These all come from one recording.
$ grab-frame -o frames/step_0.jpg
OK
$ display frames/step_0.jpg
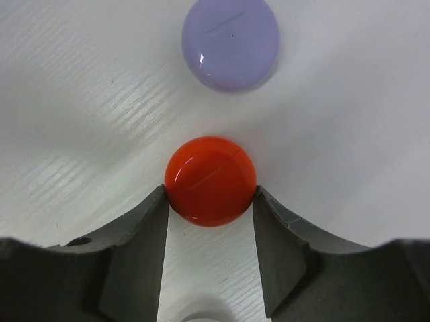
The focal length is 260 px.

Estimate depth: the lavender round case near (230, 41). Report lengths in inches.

4.8 inches

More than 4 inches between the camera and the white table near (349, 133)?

yes

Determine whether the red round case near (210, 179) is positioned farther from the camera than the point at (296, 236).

yes

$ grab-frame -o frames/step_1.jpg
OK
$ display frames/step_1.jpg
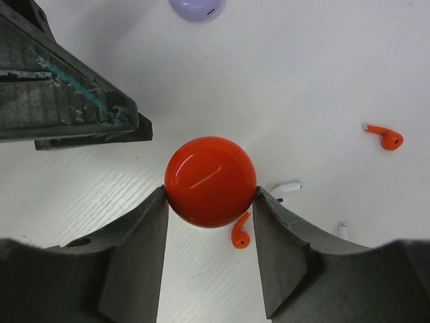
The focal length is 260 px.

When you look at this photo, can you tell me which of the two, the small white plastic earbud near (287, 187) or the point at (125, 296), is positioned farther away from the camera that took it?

the small white plastic earbud near (287, 187)

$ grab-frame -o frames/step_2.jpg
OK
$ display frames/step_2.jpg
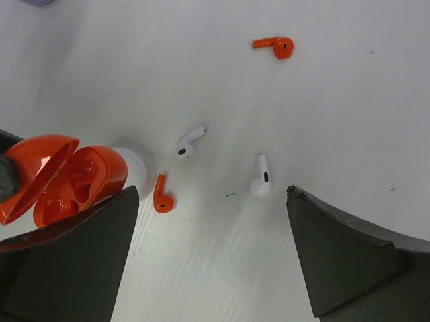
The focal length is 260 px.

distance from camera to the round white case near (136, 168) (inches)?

8.0 inches

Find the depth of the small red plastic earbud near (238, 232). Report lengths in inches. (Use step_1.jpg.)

8.6 inches

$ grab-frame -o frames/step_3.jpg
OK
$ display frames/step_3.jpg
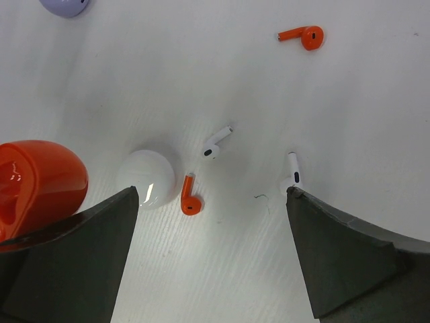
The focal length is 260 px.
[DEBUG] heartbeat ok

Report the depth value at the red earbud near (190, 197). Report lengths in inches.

8.3 inches

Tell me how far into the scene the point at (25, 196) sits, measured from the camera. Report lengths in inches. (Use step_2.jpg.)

4.0 inches

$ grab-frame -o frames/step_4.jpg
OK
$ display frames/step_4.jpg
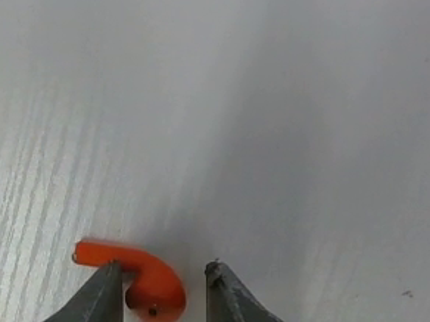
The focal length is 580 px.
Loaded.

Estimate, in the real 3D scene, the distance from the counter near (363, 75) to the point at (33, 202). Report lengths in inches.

3.6 inches

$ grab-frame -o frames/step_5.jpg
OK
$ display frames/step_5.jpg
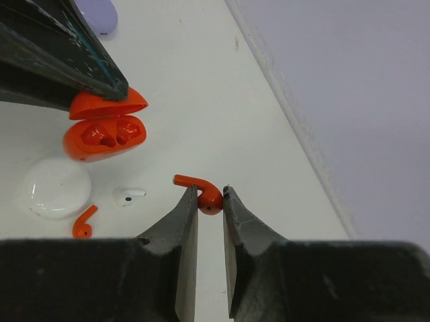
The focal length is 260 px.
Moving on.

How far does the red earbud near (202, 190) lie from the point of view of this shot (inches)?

5.8 inches

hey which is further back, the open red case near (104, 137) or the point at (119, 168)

the point at (119, 168)

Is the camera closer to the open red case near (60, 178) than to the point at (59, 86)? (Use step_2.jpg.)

yes

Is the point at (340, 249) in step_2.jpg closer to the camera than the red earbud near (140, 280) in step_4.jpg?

yes

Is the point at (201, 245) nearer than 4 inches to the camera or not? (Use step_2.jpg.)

no

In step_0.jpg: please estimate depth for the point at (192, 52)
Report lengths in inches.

4.9 inches

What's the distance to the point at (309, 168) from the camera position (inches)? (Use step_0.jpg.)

6.0 inches

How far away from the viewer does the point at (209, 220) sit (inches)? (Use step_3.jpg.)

8.4 inches

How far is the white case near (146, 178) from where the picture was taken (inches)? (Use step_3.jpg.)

8.0 inches

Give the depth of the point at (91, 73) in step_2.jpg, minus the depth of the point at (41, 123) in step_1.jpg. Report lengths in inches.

5.0 inches

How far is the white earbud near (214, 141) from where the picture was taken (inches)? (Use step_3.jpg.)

8.2 inches

